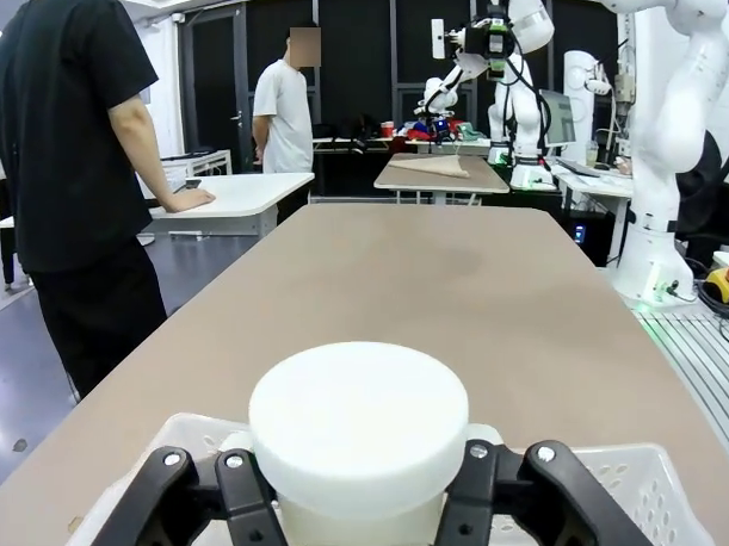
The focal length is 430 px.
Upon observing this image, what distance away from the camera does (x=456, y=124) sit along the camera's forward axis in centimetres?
390.5

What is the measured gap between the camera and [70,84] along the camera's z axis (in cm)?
72.5

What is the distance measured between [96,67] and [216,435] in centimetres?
90.3

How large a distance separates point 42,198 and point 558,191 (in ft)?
6.287

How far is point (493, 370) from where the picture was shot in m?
0.396

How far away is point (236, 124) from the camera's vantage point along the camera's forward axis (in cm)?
499.1

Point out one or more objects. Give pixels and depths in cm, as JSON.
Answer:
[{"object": "white cap", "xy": [359, 424], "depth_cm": 9.3}]

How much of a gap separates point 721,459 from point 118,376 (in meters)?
0.569

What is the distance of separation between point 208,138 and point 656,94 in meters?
5.214

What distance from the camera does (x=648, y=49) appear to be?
3.264 m

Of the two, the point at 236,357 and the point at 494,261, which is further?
the point at 494,261

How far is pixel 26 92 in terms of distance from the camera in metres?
0.682

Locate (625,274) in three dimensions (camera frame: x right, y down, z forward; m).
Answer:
(0.557, 0.001, 0.807)

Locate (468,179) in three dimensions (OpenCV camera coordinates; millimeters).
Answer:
(480, -435, 1935)

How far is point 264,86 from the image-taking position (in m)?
2.253

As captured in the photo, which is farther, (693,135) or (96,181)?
(96,181)

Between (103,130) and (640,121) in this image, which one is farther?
(640,121)

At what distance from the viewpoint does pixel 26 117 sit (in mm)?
703
